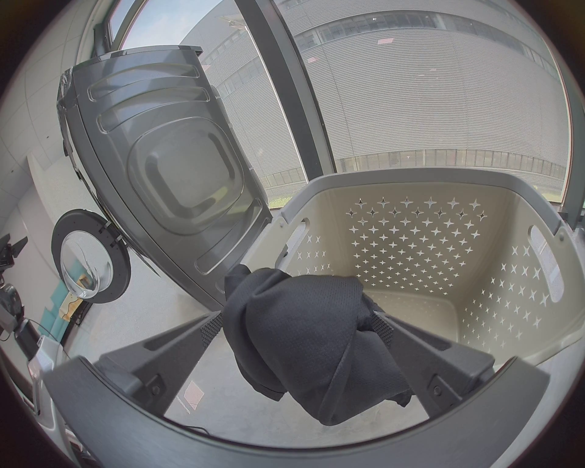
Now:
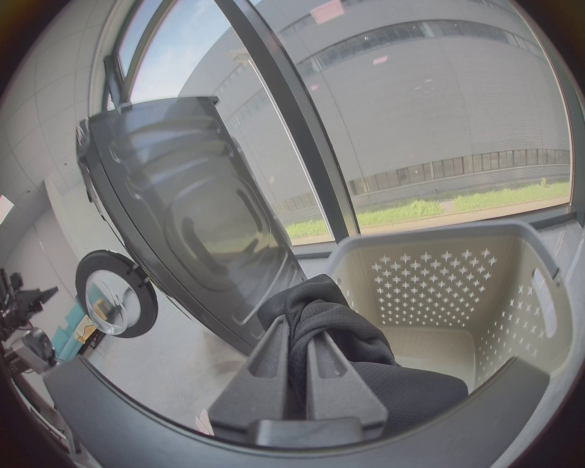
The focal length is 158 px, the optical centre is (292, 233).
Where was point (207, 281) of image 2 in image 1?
[169, 224]
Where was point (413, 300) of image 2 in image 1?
[391, 257]
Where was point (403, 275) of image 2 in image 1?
[381, 225]
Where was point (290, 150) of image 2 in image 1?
[274, 104]
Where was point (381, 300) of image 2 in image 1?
[356, 255]
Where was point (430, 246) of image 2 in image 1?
[412, 189]
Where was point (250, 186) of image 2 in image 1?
[225, 133]
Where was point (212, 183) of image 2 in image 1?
[183, 124]
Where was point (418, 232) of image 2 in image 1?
[398, 172]
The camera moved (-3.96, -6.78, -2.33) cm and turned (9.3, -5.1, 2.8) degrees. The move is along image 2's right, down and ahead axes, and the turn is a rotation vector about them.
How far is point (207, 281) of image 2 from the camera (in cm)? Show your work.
Same point in image 1: (169, 224)
Lens distortion: too large to triangulate
Depth by eye ≈ 32.0 cm
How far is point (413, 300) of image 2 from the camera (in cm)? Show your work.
Same point in image 1: (391, 257)
Lens distortion: too large to triangulate
Depth by eye ≈ 29.9 cm
